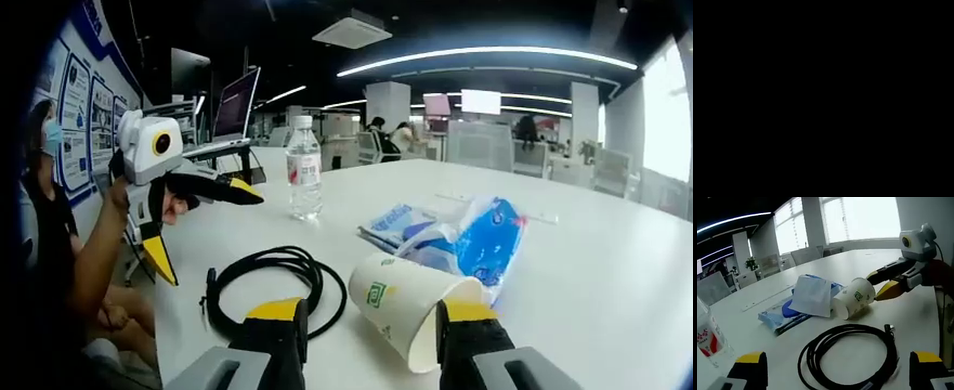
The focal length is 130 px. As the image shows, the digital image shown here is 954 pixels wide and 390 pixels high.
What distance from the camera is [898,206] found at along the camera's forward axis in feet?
4.875

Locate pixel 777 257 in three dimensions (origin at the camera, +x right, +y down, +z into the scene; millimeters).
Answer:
(-1172, -852, 2809)

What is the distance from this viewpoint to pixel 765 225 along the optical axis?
463.1cm

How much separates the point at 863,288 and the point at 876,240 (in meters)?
2.255

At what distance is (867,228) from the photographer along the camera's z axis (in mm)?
2145

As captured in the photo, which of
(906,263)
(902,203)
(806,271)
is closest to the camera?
(906,263)

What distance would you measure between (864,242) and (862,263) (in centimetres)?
178.7

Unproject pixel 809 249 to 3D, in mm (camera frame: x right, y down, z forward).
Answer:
(-270, -701, 1920)

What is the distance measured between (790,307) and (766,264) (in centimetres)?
277.4

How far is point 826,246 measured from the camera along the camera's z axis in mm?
2975

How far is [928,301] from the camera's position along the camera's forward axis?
237mm

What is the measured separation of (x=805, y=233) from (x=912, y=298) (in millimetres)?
3614

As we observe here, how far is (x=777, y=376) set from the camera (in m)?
0.154

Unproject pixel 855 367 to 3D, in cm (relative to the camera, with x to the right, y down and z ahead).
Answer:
(3.8, 10.3, 14.9)

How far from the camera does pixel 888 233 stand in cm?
188.6

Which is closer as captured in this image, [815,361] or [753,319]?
[815,361]

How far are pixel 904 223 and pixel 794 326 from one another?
2269 mm

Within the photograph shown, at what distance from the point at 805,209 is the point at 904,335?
378.8 centimetres

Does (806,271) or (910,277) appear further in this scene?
(806,271)

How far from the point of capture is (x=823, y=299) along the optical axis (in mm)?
282

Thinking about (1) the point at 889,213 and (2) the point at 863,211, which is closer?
(1) the point at 889,213

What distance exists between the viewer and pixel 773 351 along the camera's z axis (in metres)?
0.207

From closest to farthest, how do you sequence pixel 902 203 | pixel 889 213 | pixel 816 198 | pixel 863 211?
pixel 902 203
pixel 889 213
pixel 863 211
pixel 816 198
